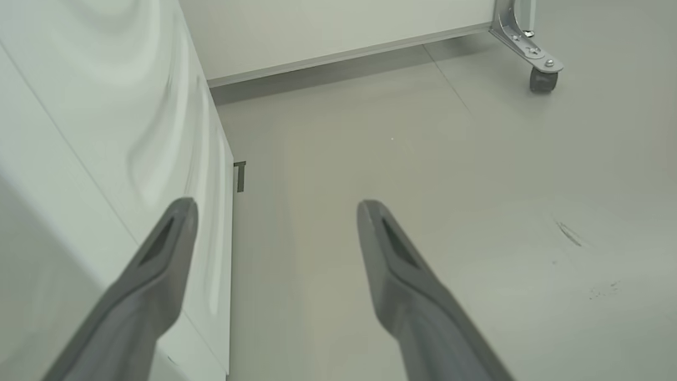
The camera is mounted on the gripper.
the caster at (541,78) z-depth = 0.760 m
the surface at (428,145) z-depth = 0.706 m
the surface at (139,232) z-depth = 0.283 m
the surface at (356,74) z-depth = 0.884 m
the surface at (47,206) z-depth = 0.185 m
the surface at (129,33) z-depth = 0.321 m
